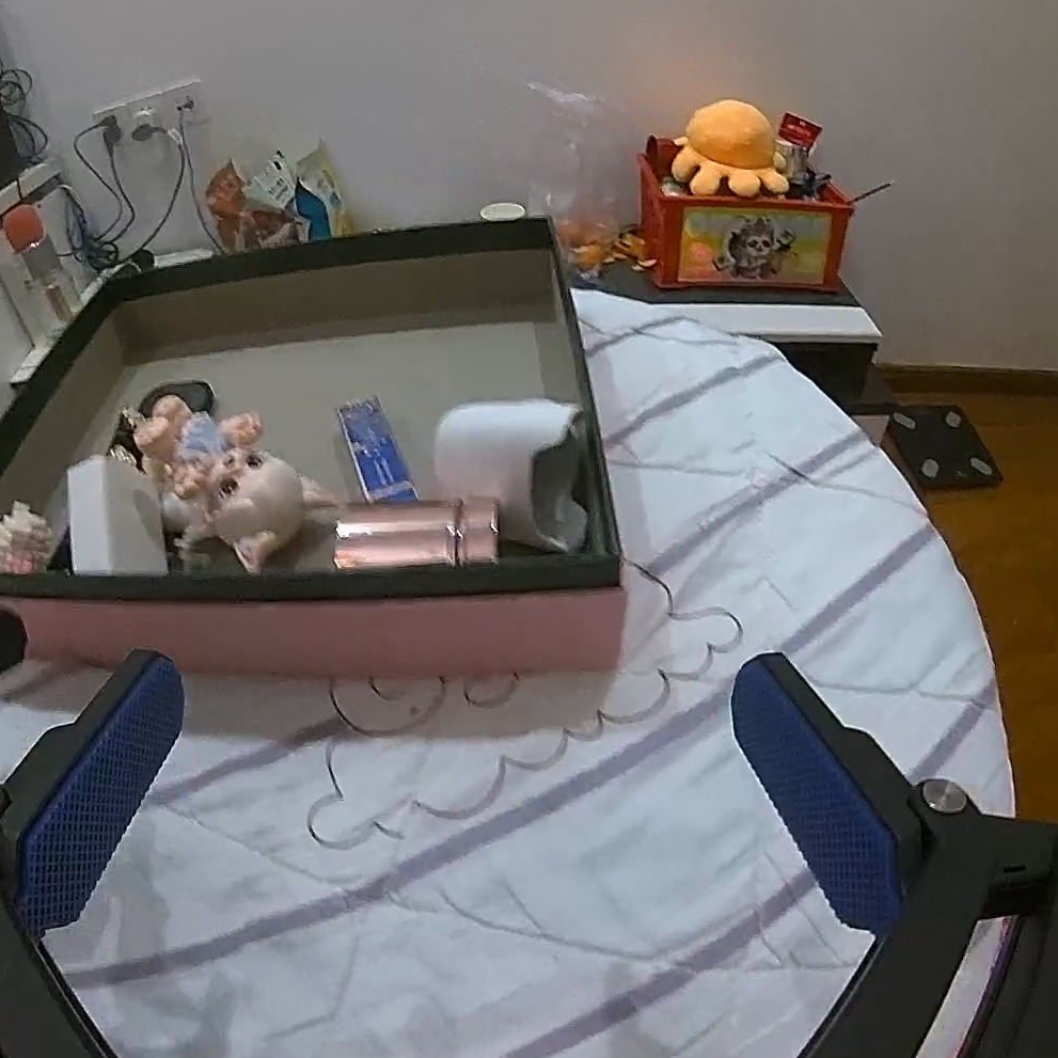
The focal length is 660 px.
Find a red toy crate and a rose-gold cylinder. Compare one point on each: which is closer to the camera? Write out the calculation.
Red toy crate: at (776, 243), depth ~ 89.8 cm
Rose-gold cylinder: at (385, 533), depth ~ 20.8 cm
Depths: 20.8 < 89.8
Answer: rose-gold cylinder
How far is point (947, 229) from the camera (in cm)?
102.3
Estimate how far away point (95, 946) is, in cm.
15.1
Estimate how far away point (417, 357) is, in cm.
35.3
